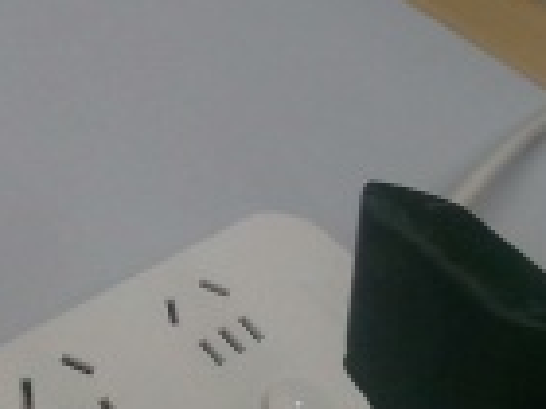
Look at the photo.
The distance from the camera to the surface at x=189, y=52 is 13.3 inches.
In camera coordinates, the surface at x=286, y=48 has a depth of 14.0 inches.
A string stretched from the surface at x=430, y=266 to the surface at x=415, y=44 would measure 11.7 inches.
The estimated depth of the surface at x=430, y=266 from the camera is 3.5 inches.
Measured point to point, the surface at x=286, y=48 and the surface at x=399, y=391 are 10.7 inches apart.
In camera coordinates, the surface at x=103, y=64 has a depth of 12.7 inches.
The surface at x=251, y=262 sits 8.9 inches from the camera.
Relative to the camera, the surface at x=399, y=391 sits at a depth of 3.8 inches.
